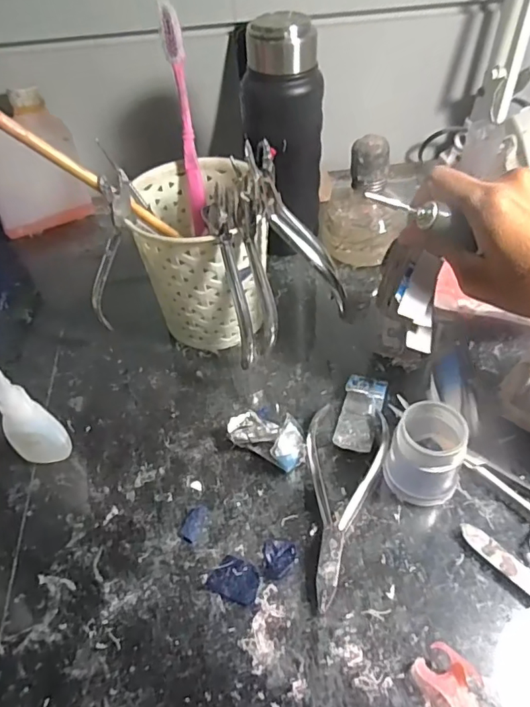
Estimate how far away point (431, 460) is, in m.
0.280
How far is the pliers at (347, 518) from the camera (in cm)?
30.7
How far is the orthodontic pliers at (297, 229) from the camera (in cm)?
33.5
